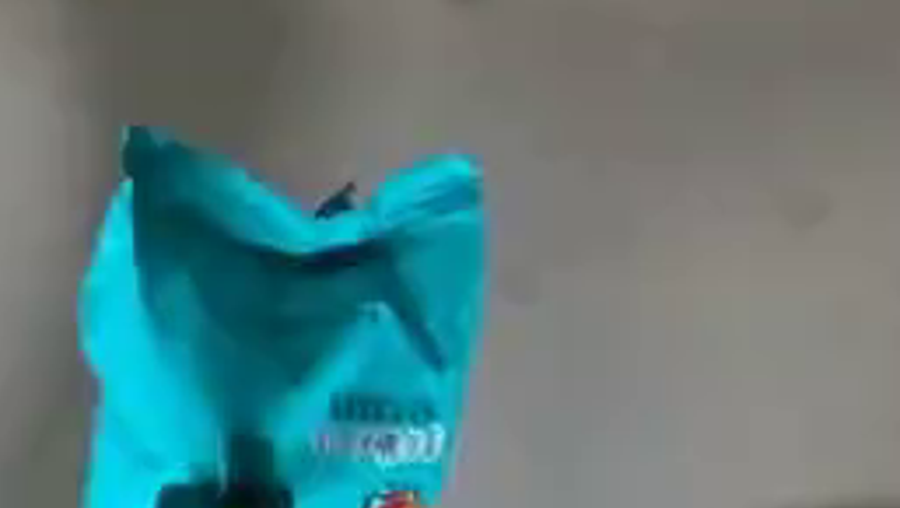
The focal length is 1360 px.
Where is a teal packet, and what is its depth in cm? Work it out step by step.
Position in the image: (250, 324)
Edges: (95, 371), (463, 389)
Size in pixels = √((463 − 95)² + (389 − 371)²) = 368 px
Actual size ≈ 4.2 cm
Depth = focal length × actual size / size in pixels = 1360 × 4.2 / 368 = 15.5 cm
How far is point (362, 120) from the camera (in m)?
0.23
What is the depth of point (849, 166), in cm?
24.9
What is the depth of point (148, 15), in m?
0.22
